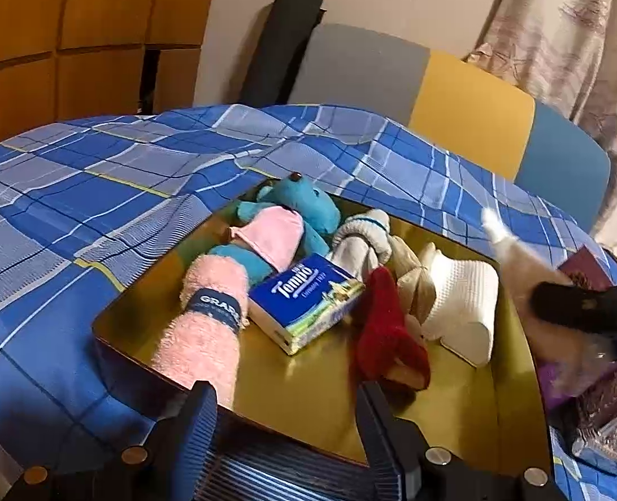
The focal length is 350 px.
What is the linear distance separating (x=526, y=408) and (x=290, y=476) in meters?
0.17

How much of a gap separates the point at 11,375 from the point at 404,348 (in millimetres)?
261

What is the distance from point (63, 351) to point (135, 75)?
3.579 feet

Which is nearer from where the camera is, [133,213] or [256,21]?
[133,213]

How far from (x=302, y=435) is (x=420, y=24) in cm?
135.3

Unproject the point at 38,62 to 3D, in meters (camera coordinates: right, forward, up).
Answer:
(-0.622, 0.553, 0.485)

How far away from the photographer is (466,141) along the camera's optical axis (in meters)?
0.95

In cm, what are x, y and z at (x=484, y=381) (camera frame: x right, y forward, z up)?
(15.2, 25.3, -10.6)

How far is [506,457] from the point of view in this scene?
0.18m

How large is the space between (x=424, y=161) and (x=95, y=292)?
2.220ft

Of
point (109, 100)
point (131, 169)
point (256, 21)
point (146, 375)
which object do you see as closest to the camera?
point (146, 375)

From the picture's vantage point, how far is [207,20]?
3.910 ft

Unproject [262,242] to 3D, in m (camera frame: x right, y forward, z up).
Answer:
(-0.039, 0.295, 0.007)

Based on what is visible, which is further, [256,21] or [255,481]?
[256,21]

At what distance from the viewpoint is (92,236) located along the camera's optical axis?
29.2 cm

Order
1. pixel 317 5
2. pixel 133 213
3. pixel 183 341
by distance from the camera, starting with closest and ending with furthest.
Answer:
pixel 183 341 → pixel 133 213 → pixel 317 5

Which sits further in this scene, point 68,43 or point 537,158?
point 537,158

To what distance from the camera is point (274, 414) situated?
0.19 metres

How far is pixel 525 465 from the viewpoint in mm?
157

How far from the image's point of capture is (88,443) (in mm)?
140

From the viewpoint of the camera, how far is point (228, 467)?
0.15 meters

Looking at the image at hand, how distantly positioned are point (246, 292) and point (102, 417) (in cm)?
12.9

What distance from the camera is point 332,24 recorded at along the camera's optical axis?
0.98 m
